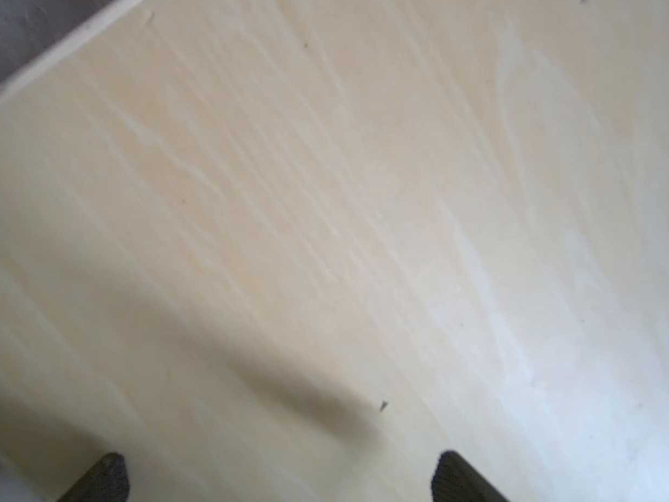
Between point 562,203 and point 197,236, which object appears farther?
point 562,203

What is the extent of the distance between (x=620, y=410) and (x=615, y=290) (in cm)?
4.0

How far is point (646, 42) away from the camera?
124 millimetres

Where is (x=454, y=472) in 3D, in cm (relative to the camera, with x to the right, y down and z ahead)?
(2.8, 4.9, 9.0)

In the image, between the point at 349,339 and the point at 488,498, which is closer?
the point at 488,498

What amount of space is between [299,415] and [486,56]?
0.109 metres

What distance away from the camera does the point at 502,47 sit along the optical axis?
111 millimetres

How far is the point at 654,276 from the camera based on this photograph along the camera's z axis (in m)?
0.135

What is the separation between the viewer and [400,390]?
0.115 meters

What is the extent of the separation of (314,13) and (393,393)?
0.102 meters

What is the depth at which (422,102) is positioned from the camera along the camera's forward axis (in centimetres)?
10.7

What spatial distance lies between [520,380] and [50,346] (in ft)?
0.456

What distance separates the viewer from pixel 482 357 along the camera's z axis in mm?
122

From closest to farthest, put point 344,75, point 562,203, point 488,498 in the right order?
point 488,498 → point 344,75 → point 562,203

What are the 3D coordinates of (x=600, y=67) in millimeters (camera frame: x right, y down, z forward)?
(75, -49, 121)

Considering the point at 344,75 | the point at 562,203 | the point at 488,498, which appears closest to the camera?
the point at 488,498

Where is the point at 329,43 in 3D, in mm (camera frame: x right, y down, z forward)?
(-2, -50, 98)

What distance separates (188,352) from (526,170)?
4.29 inches

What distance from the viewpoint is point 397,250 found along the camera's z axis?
4.31 inches

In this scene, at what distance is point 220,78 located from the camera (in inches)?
3.56

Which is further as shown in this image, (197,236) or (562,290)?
(562,290)

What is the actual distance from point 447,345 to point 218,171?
0.273 ft

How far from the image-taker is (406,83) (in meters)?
0.105
